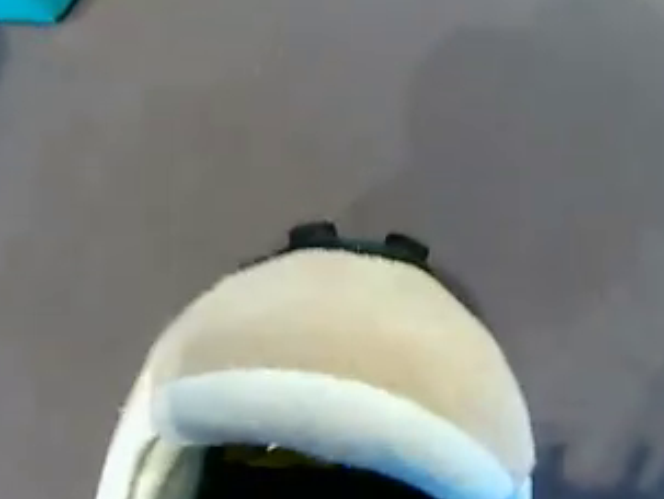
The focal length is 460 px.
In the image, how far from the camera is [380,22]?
0.593ft

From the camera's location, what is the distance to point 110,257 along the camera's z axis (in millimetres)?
164

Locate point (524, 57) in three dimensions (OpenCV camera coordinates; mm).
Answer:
(84, -84, 177)

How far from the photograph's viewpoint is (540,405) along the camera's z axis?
0.493 ft

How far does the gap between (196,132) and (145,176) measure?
0.026m

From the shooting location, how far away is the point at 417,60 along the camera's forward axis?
177 mm

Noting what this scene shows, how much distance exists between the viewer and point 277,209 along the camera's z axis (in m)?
0.166

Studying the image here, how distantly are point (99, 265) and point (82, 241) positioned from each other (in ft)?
0.044

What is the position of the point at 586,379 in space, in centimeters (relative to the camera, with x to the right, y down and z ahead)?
(9.6, 5.0, 15.1)

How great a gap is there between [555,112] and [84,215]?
199 mm

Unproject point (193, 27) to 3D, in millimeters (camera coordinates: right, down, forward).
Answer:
(-62, -99, 183)

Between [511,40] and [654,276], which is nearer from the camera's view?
[654,276]

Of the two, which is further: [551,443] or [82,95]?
[82,95]

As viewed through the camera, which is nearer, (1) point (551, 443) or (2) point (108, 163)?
(1) point (551, 443)

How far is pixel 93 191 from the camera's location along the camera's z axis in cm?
16.9

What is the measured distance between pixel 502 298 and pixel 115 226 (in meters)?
0.149

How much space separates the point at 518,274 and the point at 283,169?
0.311 ft

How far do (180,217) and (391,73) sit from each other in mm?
100

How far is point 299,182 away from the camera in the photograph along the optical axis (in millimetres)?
168

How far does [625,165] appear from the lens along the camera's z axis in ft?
0.547

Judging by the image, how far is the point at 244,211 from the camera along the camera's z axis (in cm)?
16.6
